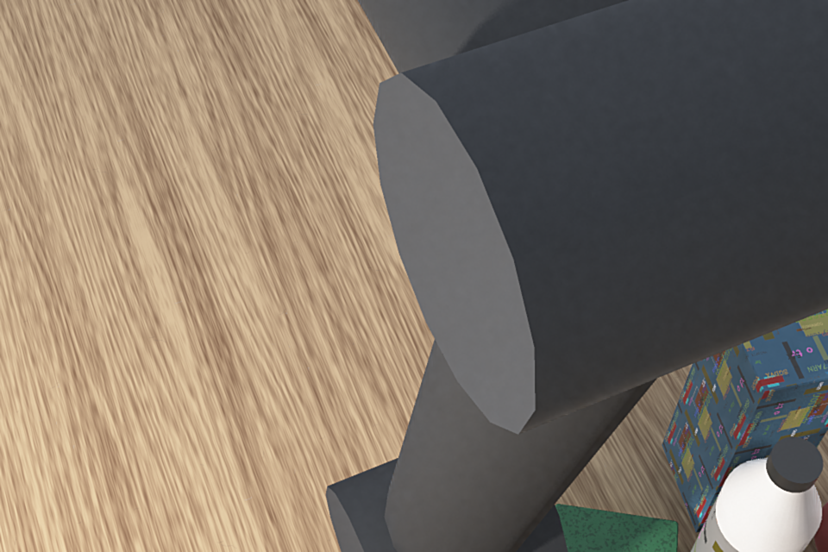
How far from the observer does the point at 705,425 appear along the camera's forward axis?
0.85 metres

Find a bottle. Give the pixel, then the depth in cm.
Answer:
(768,503), 74.9 cm

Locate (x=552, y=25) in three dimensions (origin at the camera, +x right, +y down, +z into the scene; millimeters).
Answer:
(34, -62, 313)

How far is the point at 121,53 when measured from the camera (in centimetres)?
118.4

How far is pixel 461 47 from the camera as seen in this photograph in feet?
1.12

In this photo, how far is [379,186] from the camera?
3.595 feet

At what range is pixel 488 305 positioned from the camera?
301 millimetres

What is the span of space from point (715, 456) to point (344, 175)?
42.4 centimetres

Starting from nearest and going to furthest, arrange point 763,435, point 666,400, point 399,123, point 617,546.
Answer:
point 399,123 → point 763,435 → point 617,546 → point 666,400

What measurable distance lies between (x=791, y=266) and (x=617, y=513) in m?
0.61

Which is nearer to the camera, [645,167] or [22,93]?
[645,167]

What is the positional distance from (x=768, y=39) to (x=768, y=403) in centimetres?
49.7

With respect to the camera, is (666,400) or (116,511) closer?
(116,511)

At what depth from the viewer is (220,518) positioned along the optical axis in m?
0.92

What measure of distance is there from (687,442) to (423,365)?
0.711 ft

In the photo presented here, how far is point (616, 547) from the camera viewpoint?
87.4cm

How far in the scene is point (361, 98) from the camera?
3.789 ft

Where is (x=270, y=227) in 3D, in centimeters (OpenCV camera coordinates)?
(-12.2, -4.1, 106.9)
